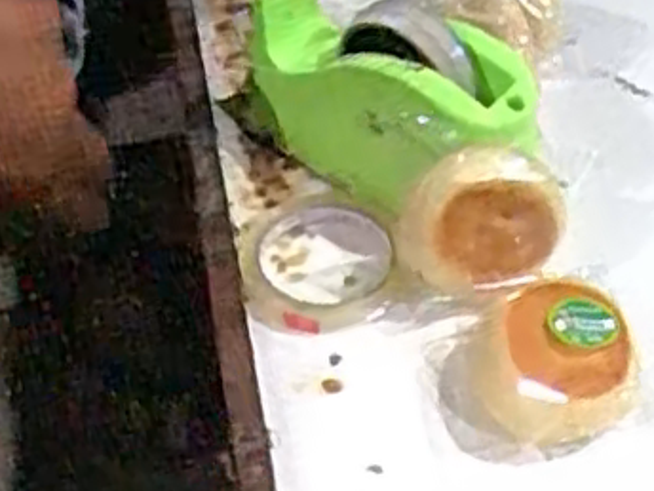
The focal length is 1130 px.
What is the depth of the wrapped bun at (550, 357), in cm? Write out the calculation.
Edges: (440, 370), (637, 370)
Real size ≈ 10.4 cm
Size in pixels = 637 − 440 = 197 px
Depth = focal length × real size ÷ size in pixels = 1130 × 10.4 ÷ 197 = 59.7 cm
